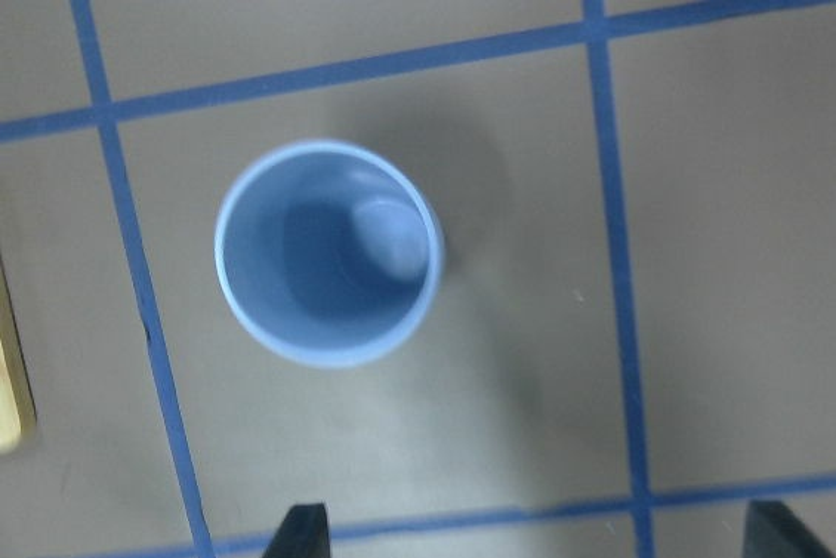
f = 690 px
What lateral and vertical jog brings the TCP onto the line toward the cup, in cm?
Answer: Left by 9.4 cm, up by 5.5 cm
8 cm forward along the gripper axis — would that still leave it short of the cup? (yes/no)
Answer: Yes
